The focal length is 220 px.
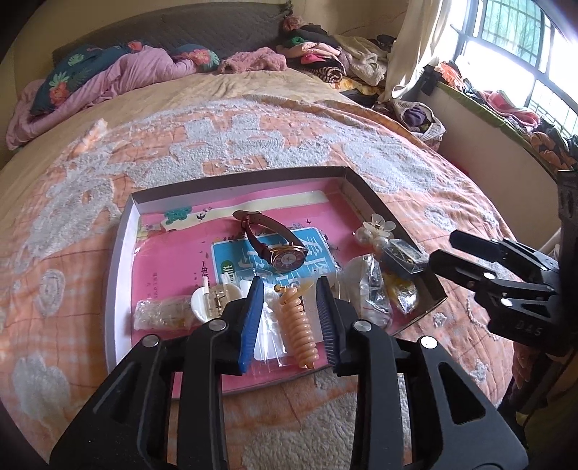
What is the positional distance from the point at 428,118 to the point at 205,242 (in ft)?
5.352

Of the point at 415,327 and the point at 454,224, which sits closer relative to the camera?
the point at 415,327

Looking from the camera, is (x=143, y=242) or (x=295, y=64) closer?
(x=143, y=242)

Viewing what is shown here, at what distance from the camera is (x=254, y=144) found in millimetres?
388

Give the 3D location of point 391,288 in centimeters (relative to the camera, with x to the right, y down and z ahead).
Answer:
(10.1, 5.7, 19.8)

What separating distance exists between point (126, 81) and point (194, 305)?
1354 millimetres

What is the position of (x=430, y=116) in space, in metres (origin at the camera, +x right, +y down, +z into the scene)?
(0.996, -0.804, 1.184)

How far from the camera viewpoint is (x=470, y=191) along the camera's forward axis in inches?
14.98

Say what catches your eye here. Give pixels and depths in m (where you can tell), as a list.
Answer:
- watch (285,259): 0.210 m
- shallow box (120,235): 0.186 m
- peach spiral hair clip (296,325): 0.167 m
- white flower clip (375,225): 0.239 m
- bed (90,173)
- small clear case (401,256)

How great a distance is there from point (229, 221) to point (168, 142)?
0.275m

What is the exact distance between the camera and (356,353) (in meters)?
0.067

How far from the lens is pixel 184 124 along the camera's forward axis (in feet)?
1.460

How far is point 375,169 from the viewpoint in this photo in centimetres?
38.6

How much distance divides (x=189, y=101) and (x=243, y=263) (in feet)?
2.134

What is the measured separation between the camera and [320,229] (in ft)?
0.868

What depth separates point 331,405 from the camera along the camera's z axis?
14.0 centimetres

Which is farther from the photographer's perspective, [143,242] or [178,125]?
[178,125]

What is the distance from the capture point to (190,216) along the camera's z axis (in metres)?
0.254
